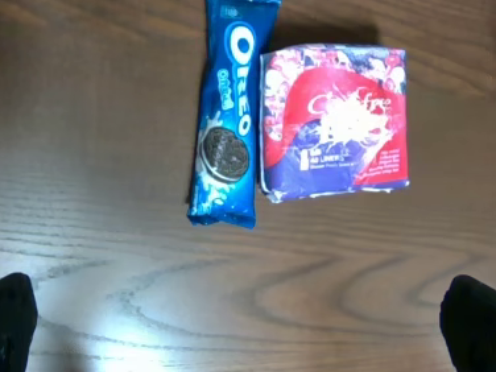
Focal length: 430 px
If the end effector travels 20 cm straight along where it's pointed, does it stop short of the red-and-purple packet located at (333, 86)? Write 1 for yes and 0 for no. 1
Please report the left/right offset of the red-and-purple packet from the gripper. In cm, please. right: 7.7
